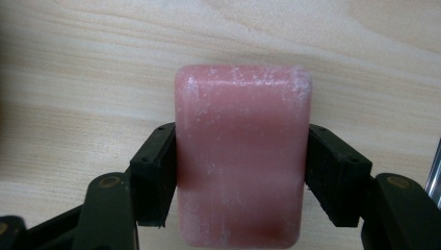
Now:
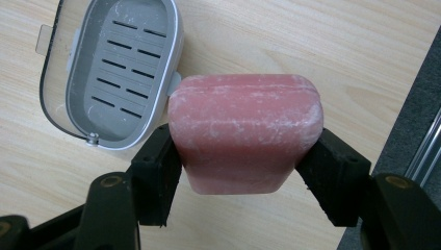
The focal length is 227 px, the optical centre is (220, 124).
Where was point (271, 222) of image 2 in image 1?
out of view
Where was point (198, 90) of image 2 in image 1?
moved
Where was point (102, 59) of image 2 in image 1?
out of view
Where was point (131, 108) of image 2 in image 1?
out of view
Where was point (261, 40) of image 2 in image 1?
out of view
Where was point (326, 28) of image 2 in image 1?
out of view
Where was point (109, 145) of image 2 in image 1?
out of view
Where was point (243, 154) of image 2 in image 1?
moved
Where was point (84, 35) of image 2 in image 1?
out of view
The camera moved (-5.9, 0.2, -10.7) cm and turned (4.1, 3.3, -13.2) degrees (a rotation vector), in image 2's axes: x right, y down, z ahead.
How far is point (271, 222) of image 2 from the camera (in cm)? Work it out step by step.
Match in image 1: out of view, so can't triangulate
Estimated depth: about 23.0 cm
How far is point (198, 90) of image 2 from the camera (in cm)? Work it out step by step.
Match in image 1: it moved, so can't triangulate
Estimated depth: about 7.8 cm
